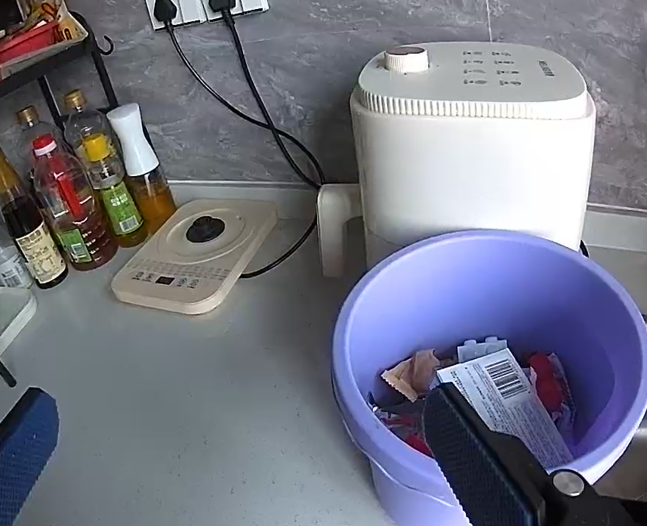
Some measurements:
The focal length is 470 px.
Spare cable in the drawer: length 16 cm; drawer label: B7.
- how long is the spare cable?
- 16 cm
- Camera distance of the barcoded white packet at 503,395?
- Roughly 28.3 cm
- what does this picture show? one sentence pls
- A gripper is at a purple bucket of discarded packaging on a kitchen counter, with bottles and white appliances behind it.
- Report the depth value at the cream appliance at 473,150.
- Roughly 30.0 cm
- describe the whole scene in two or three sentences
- A grey kitchen counter against a grey tiled wall holds a white air-fryer-like appliance, a cream base unit with a black knob in the middle, and a group of bottles on the left. A purple bucket with wrappers and a barcoded white packet in it is in the front right. Dark gripper fingers come in from the bottom right and left edges.
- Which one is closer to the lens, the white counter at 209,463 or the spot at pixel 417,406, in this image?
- The spot at pixel 417,406
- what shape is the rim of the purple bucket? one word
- Round
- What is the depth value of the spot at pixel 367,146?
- Roughly 34.5 cm
